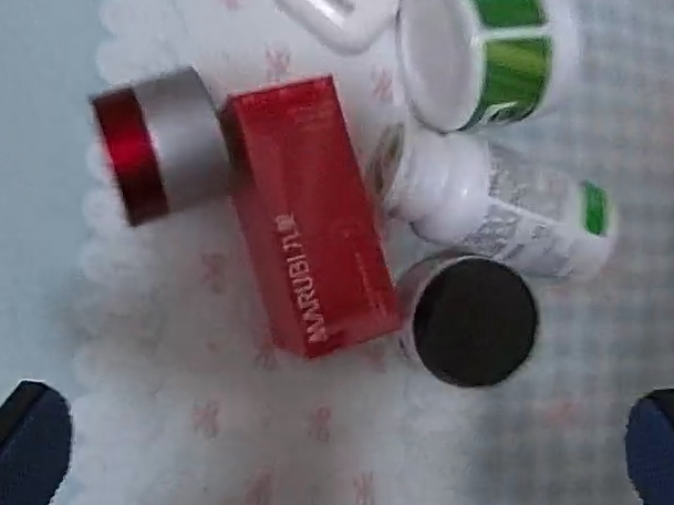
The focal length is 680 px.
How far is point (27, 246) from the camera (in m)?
0.201
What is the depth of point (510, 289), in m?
0.211
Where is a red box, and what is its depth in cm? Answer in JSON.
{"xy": [304, 205], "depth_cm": 18.2}
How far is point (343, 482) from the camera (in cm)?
22.3
